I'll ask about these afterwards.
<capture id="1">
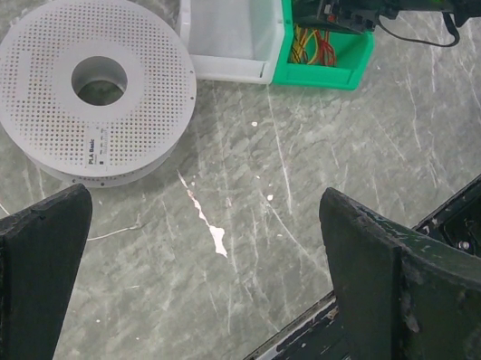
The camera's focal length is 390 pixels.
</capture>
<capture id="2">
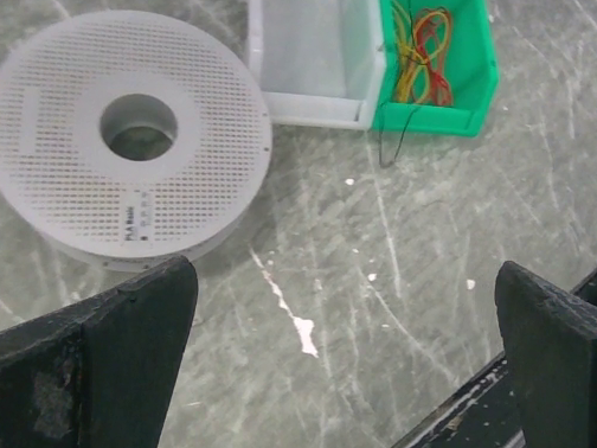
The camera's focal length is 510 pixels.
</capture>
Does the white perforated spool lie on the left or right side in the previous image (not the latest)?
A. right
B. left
B
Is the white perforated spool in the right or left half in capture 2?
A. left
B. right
A
